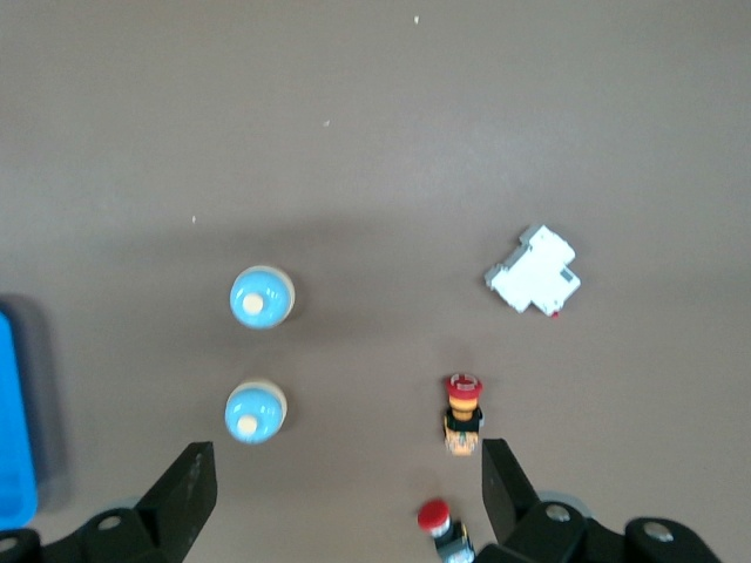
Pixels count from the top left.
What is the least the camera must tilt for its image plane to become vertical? around 80°
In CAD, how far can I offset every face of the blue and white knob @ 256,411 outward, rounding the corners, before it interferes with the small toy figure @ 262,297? around 7 centimetres
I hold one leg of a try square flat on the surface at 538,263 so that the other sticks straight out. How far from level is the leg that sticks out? around 89°
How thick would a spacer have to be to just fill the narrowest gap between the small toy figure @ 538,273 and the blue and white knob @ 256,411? around 24 centimetres
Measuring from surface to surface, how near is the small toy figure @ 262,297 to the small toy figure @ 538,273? around 19 centimetres
